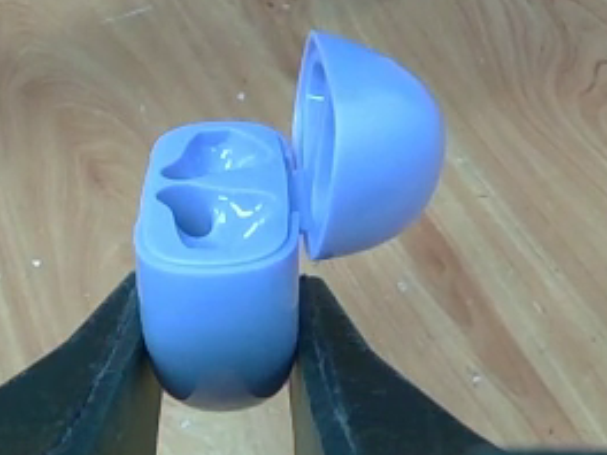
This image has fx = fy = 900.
Query: Of the two, the spot at pixel (x=242, y=60) and the spot at pixel (x=33, y=318), which one is farther back?
Result: Of the pair the spot at pixel (x=242, y=60) and the spot at pixel (x=33, y=318), the one farther out is the spot at pixel (x=242, y=60).
Query: Please report the distance between the lens and the spot at pixel (x=162, y=26).
Result: Looking through the camera, the spot at pixel (x=162, y=26) is about 37.7 cm away.
Query: Find the distance between the spot at pixel (x=286, y=214) and the camera.
Result: The photo places the spot at pixel (x=286, y=214) at a depth of 11.0 cm.
Query: what is distance of the spot at pixel (x=318, y=332) to the camera
Result: From the viewpoint of this photo, the spot at pixel (x=318, y=332) is 11.8 cm away.
Query: If I'm looking through this camera, how far away is the spot at pixel (x=601, y=201)?
Result: From the lens, the spot at pixel (x=601, y=201) is about 31.9 cm away.
Query: Say the depth of the spot at pixel (x=196, y=263).
Result: The camera is separated from the spot at pixel (x=196, y=263) by 10.3 cm.
Query: What's the 3D distance the spot at pixel (x=242, y=60) to the spot at pixel (x=286, y=214)?
Result: The 3D distance between the spot at pixel (x=242, y=60) and the spot at pixel (x=286, y=214) comes to 26.3 cm.
Query: Based on this photo, what's the distance between the spot at pixel (x=196, y=263) and the spot at pixel (x=318, y=332)?
Result: Between the spot at pixel (x=196, y=263) and the spot at pixel (x=318, y=332), the distance is 2.3 cm.
